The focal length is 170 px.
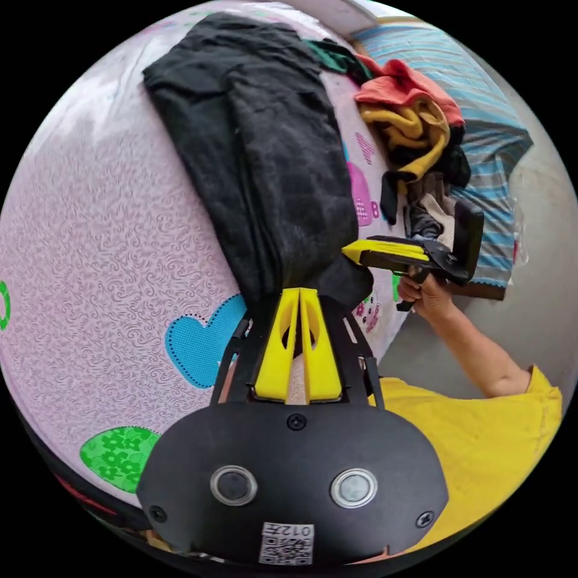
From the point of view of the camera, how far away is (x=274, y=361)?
0.074 m

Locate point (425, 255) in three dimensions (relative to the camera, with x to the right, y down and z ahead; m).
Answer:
(0.157, -0.046, 0.160)

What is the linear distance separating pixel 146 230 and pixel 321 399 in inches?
5.85

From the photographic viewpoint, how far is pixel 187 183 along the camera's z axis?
0.329 feet

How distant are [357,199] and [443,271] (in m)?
0.182

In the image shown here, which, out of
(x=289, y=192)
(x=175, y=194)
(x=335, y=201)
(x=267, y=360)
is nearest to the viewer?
(x=267, y=360)

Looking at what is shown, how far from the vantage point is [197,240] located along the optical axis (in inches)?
4.57

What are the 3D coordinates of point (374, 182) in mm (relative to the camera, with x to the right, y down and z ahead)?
(176, -240, 292)

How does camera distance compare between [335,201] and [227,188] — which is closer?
[227,188]

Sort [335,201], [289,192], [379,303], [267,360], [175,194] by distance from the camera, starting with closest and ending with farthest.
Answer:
[267,360] → [175,194] → [289,192] → [335,201] → [379,303]

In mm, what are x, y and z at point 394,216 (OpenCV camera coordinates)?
(256, -195, 351)

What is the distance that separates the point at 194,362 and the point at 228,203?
0.132 metres

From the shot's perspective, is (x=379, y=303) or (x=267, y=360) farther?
(x=379, y=303)

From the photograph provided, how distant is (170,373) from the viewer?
0.112m

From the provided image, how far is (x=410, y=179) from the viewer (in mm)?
308

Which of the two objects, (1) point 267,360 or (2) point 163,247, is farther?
(2) point 163,247

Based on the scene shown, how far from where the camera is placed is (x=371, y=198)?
287 millimetres

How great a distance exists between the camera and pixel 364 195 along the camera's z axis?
0.874 ft

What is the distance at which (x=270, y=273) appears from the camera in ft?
0.461

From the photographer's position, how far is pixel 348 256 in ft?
0.650

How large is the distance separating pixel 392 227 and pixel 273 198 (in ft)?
1.281

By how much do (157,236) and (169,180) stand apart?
0.146ft

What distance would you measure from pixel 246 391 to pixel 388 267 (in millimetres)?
186
